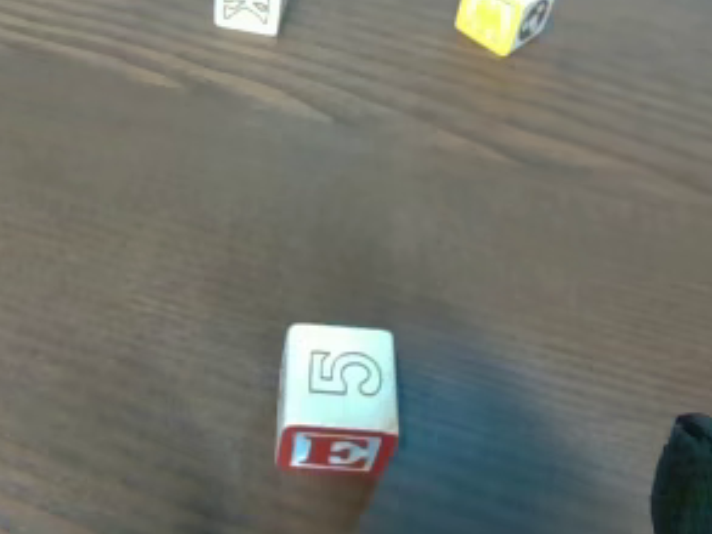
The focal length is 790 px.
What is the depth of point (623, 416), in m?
0.24
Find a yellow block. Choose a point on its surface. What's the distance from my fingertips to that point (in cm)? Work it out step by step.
Where the fingertips would meet: pixel (279, 454), depth ≈ 9.5 cm
Yellow block: pixel (489, 13), depth ≈ 34.9 cm
Ahead = object depth - fingertip depth = 34.9 - 9.5 = 25.4 cm
Right of the fingertips ≈ 9.0 cm
Down from the fingertips ≈ -10.6 cm
Straight-line distance = sqrt(ahead^2 + right^2 + down^2) = sqrt(25.4^2 + 9.0^2 + (-10.6)^2) = 29.0 cm
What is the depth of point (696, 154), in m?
0.33
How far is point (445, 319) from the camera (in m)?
0.26
